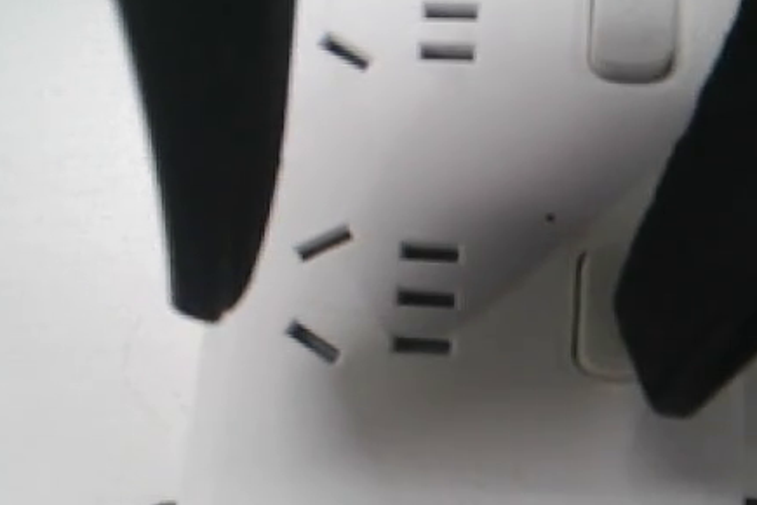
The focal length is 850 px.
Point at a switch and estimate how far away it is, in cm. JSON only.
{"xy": [634, 23], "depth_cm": 11.8}
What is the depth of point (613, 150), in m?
0.112
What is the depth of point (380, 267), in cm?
10.9
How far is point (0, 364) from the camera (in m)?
0.144
